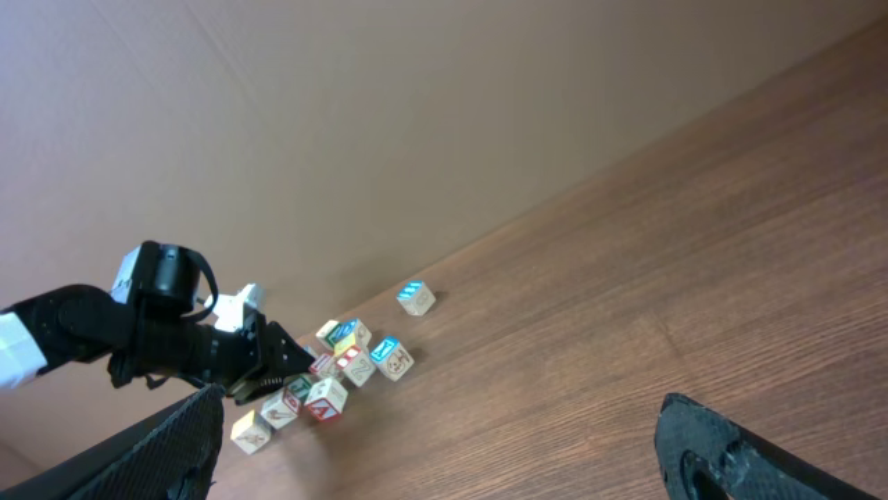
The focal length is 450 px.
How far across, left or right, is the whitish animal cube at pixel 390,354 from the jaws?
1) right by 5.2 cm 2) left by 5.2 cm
2)
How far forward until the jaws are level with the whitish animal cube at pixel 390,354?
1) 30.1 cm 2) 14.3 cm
1)
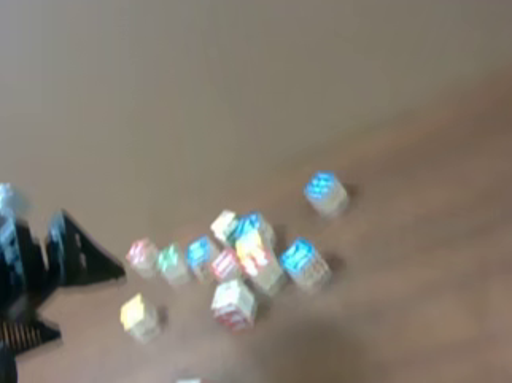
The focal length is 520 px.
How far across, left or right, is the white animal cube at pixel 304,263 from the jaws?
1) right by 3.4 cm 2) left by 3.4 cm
1)
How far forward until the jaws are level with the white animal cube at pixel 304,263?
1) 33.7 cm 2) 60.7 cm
1)
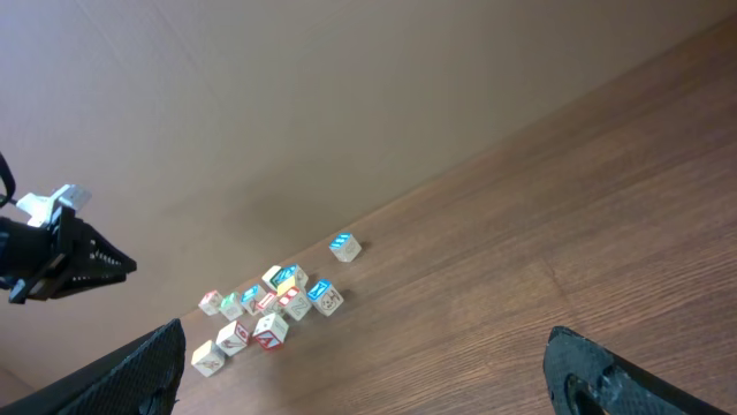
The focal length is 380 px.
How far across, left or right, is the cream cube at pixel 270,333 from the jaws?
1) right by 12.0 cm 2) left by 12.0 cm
2)
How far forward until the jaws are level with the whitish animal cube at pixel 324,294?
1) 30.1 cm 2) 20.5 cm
1)
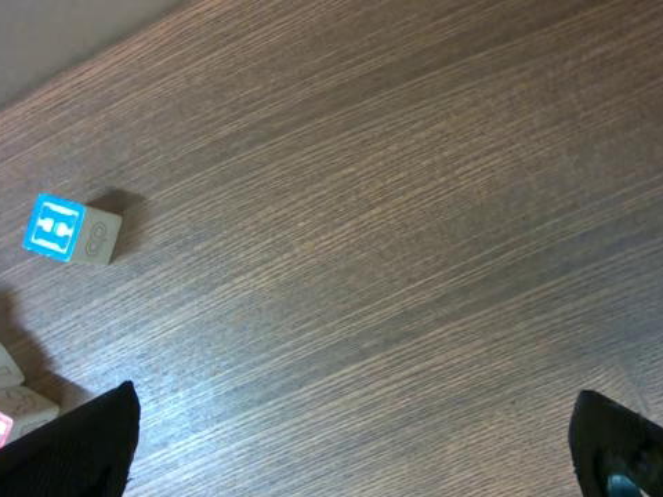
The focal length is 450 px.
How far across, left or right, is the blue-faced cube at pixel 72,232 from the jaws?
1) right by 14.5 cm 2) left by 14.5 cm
2)
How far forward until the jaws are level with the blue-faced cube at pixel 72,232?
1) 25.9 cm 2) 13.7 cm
2)
